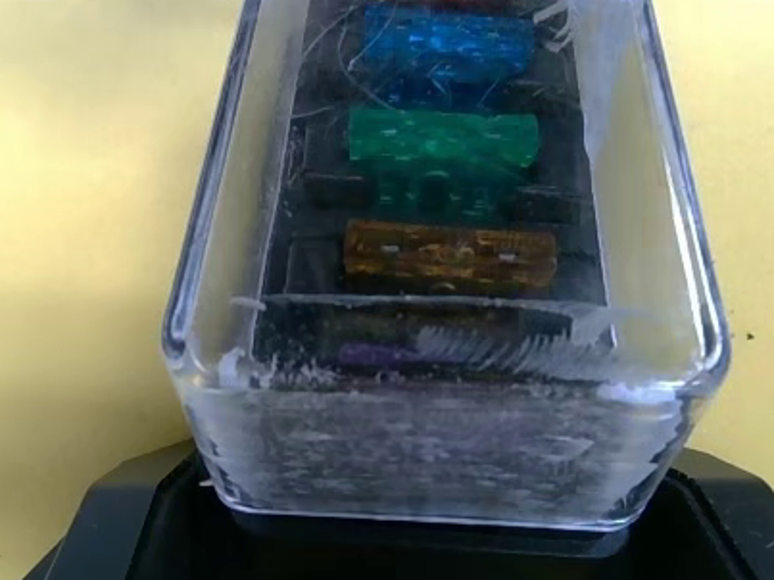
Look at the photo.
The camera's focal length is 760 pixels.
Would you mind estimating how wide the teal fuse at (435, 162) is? Looks like 0.7 inches.
